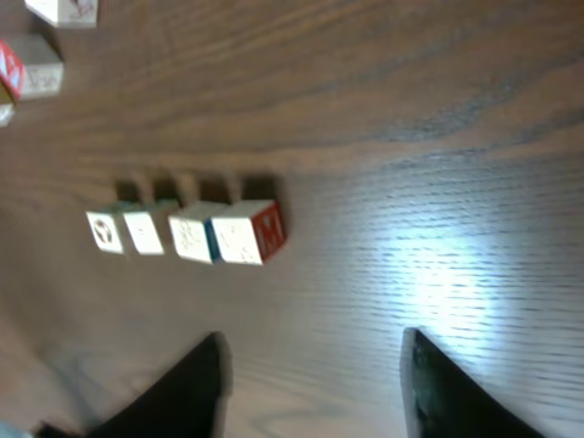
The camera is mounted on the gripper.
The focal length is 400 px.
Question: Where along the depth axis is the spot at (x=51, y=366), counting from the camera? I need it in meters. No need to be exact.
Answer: 0.58 meters

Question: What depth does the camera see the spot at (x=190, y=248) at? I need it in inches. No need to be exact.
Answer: 10 inches

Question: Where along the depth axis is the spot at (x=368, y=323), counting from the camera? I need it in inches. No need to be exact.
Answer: 10 inches

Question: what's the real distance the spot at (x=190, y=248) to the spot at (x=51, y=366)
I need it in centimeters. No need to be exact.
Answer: 46 centimeters

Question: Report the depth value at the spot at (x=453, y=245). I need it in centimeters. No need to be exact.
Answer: 20 centimeters

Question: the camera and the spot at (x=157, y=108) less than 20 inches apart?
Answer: yes

